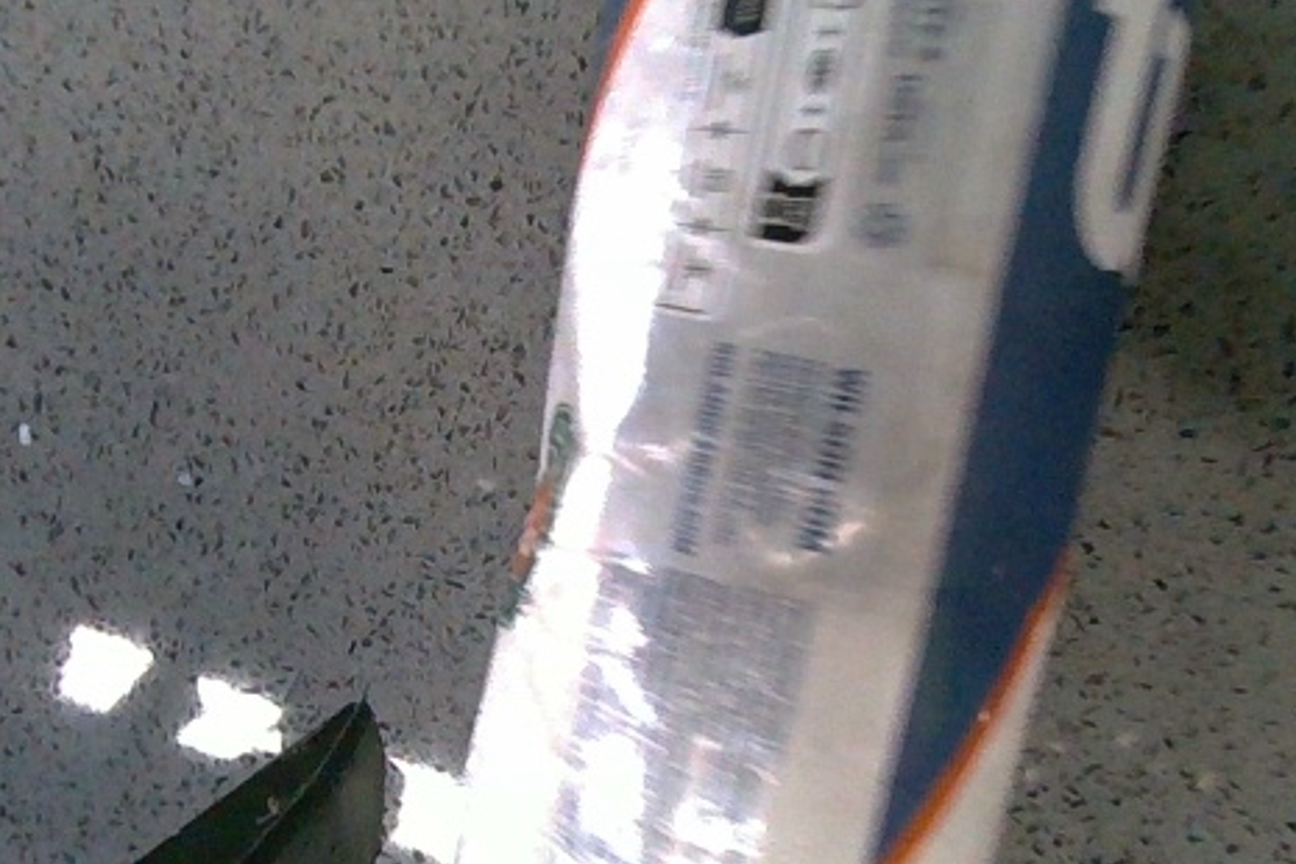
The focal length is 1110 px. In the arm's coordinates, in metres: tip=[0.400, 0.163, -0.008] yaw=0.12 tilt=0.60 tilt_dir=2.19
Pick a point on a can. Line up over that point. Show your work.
Can: at (818, 455)
Going straight down, the gripper lands at: (834, 732)
Offset right in the picture ≈ -0.001 m
Offset up in the picture ≈ 0.026 m
Picture right, in the arm's axes = (cos(yaw), sin(yaw)) = (cos(0.12), sin(0.12)) = (0.993, 0.120)
Picture up, in the arm's axes = (-sin(yaw), cos(yaw)) = (-0.120, 0.993)
Move = offset right · picture right + offset up · picture up = -0.001 · (0.993, 0.120) + 0.026 · (-0.120, 0.993) = (-0.004, 0.026) m
Goal = tip + move = (0.400, 0.163) + (-0.004, 0.026) = (0.396, 0.189) m
Distance to move = √((-0.004)² + 0.026²) = 0.026 m
Lined up before moving (within 0.02 m)? 0.026 ≥ 0.02, so no
